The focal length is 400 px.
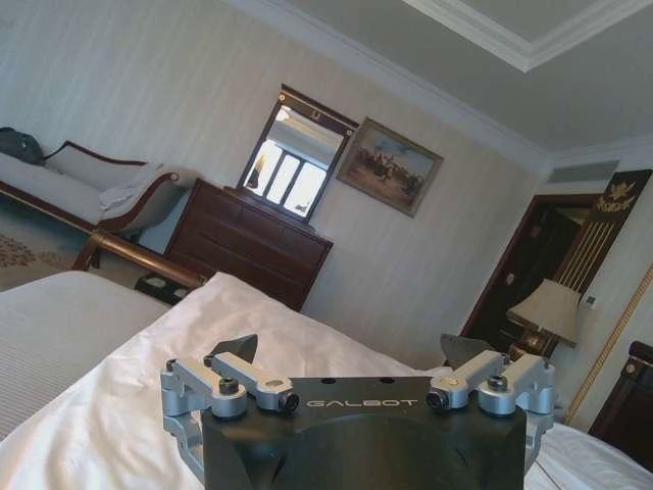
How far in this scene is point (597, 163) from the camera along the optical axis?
314.2 centimetres

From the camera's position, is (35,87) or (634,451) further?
(35,87)

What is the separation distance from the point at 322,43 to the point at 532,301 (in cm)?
264.5

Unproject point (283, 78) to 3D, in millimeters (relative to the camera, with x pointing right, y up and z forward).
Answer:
(-392, 1484, 3450)

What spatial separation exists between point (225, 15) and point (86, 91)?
131.5 cm

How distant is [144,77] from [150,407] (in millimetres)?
3397

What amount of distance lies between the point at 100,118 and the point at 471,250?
3.469 metres

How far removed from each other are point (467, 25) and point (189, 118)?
2.266 metres

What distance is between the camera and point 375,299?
377.0 cm

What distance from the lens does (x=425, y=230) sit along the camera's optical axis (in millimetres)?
3739

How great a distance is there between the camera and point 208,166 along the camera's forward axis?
347.4 centimetres

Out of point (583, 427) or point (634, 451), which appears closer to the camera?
point (634, 451)

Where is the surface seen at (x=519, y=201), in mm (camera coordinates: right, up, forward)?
(1807, 467, 3802)

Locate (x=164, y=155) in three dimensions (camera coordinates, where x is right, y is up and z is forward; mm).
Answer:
(-1399, 813, 3426)

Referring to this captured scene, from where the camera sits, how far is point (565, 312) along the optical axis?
8.000 ft

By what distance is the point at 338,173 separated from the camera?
11.759 feet

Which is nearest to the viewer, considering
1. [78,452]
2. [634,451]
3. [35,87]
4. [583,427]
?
[78,452]

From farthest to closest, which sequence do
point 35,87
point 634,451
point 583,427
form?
point 35,87 > point 583,427 > point 634,451

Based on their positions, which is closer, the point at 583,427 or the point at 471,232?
the point at 583,427

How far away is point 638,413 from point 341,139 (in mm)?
2757

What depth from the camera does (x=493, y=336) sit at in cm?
368.6

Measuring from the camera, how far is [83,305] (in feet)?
4.186

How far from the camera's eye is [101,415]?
24.14 inches
